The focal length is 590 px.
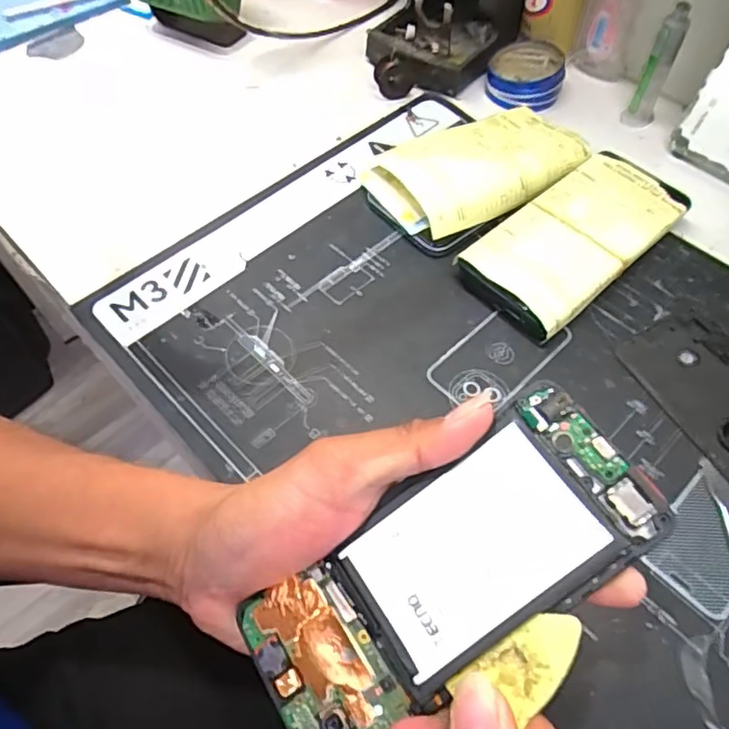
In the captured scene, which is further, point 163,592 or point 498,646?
point 163,592

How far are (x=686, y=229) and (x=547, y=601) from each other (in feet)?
1.00

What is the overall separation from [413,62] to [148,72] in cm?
24.8

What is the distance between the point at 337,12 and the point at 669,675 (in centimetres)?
61.8

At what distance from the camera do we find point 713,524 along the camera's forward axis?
0.978 feet

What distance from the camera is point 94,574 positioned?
25.4cm

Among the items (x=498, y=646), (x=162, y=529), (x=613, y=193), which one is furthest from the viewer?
(x=613, y=193)

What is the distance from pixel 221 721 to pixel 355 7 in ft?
2.08

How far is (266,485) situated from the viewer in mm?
221

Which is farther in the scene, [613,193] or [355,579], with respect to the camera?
[613,193]

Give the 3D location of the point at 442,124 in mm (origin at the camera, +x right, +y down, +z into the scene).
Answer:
(62, -189, 463)

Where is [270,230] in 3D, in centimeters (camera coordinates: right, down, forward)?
(-6.6, -9.4, 41.0)

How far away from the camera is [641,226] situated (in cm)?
38.1

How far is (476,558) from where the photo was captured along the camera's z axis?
219mm

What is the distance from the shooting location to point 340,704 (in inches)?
8.45

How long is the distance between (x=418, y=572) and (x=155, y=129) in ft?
1.70

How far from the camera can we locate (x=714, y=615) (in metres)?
0.28

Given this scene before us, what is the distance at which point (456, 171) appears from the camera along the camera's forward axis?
1.338ft

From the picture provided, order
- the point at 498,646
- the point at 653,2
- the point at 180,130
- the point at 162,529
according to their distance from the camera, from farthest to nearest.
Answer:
the point at 180,130 → the point at 653,2 → the point at 162,529 → the point at 498,646

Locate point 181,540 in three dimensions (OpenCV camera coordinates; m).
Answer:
(-0.074, 0.071, 0.237)

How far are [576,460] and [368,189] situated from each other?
271 millimetres

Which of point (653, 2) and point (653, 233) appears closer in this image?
point (653, 233)

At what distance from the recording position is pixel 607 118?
1.579ft
